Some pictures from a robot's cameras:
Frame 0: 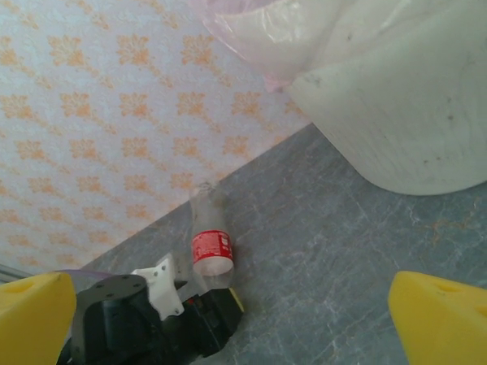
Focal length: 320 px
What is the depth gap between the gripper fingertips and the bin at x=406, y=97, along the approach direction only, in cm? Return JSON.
{"result_cm": 17.3}
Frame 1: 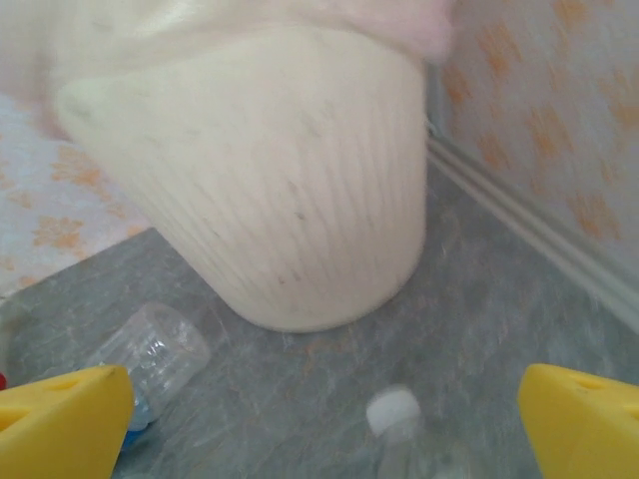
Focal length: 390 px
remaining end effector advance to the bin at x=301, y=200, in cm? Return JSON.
{"result_cm": 13.4}
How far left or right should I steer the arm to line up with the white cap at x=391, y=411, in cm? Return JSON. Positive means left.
{"left_cm": -4.7}
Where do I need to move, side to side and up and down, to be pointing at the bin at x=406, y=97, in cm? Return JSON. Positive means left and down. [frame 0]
{"left_cm": -13.5, "down_cm": -1.5}
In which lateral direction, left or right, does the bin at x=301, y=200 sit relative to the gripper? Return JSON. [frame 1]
{"result": "left"}
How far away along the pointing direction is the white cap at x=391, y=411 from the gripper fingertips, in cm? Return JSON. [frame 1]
{"result_cm": 12.1}
